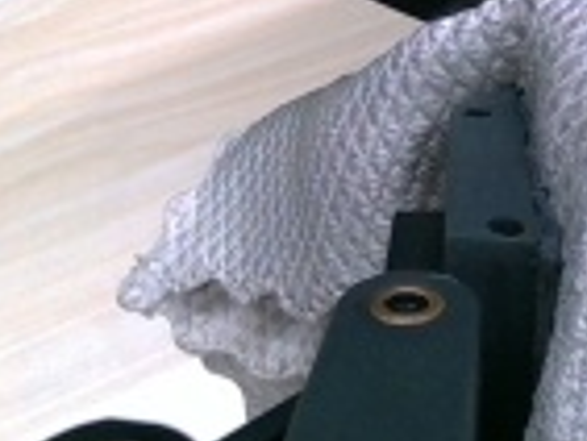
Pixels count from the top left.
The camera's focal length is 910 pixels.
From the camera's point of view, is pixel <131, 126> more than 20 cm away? Yes
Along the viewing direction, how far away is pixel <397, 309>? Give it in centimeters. ~8 cm
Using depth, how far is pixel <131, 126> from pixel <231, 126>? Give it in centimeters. ~4 cm
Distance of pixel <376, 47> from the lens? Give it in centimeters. ~38 cm
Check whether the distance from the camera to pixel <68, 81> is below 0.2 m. No
